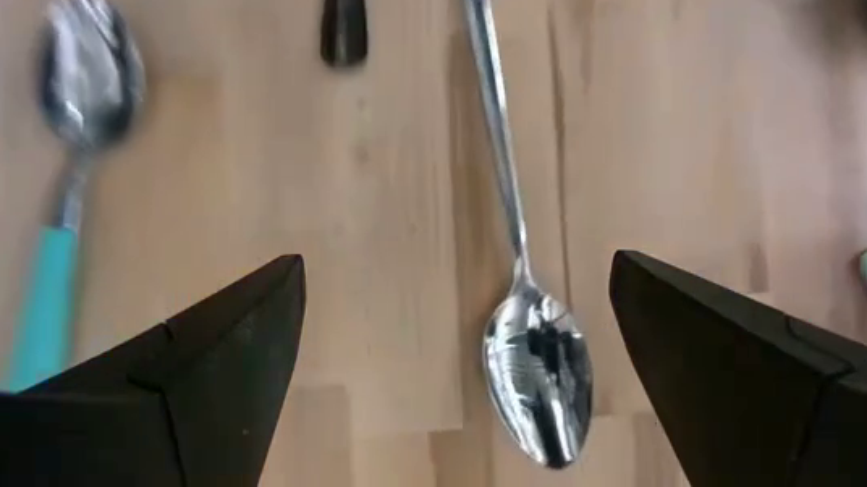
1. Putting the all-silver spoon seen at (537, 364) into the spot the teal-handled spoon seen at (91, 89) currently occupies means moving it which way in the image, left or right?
left
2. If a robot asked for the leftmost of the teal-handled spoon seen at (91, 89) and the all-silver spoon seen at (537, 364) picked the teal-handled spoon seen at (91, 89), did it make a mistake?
no
